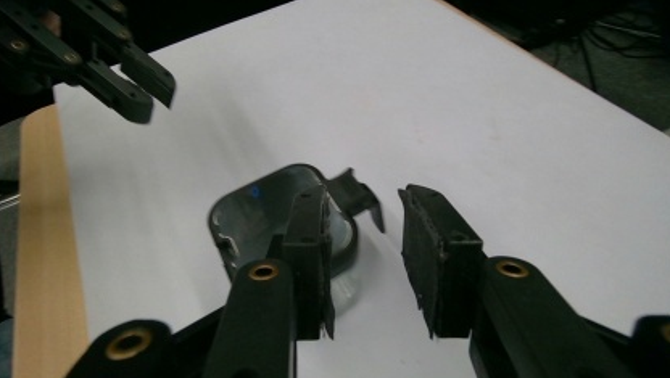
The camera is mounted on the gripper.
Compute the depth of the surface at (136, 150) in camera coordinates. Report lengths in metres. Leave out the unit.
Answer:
0.36
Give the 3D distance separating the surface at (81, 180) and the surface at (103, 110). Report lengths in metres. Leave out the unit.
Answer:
0.10
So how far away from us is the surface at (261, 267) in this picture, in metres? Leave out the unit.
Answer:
0.07
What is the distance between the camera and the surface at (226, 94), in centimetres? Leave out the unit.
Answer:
40
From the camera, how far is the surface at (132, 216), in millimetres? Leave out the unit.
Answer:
314
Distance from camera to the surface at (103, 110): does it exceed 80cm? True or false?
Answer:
False.
